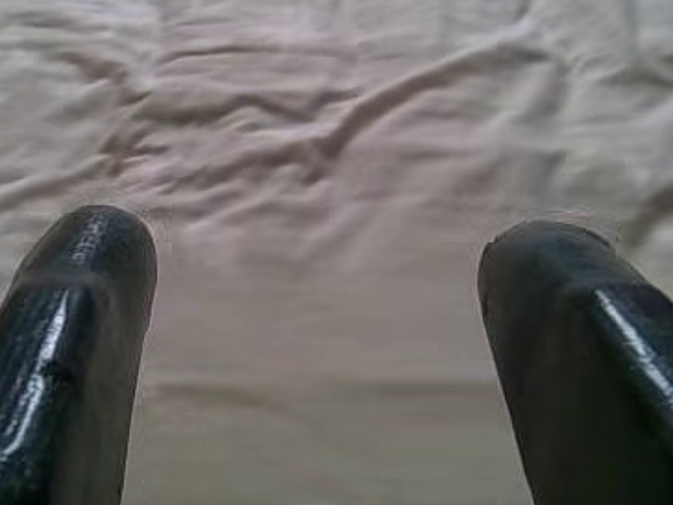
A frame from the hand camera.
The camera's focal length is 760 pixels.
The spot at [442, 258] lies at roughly 15.6 in from the camera.
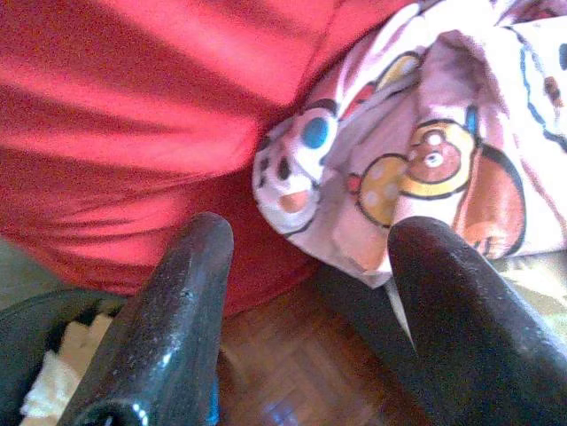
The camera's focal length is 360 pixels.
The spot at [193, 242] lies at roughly 3.3 in from the camera.
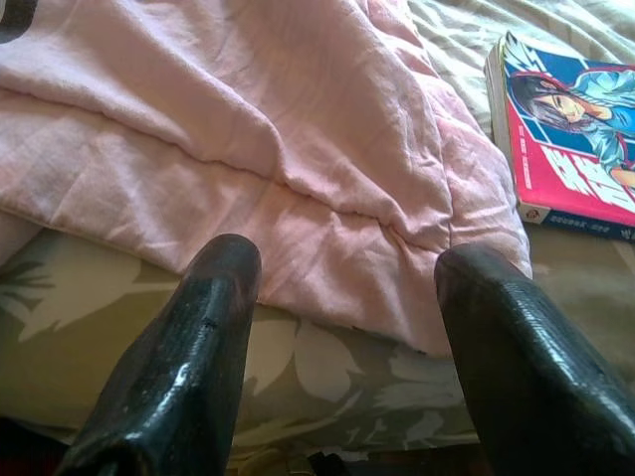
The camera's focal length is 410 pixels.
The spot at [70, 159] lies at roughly 6.4 in from the camera.
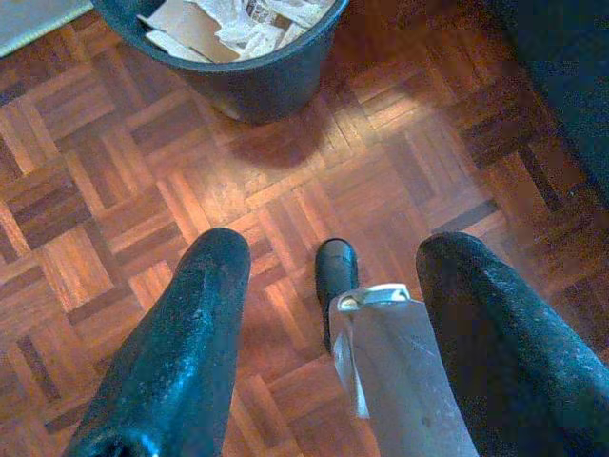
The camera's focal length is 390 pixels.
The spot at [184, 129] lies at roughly 26.2 in from the camera.
